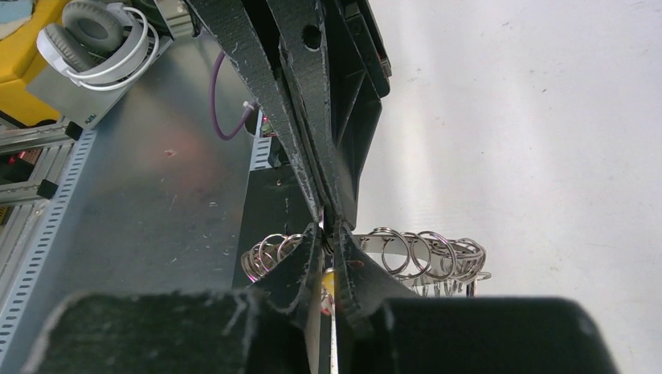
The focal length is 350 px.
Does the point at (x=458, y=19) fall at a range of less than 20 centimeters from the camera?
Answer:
No.
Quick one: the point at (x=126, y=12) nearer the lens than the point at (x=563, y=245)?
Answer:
No.
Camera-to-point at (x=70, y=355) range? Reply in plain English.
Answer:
The point at (x=70, y=355) is at a depth of 3.0 centimeters.
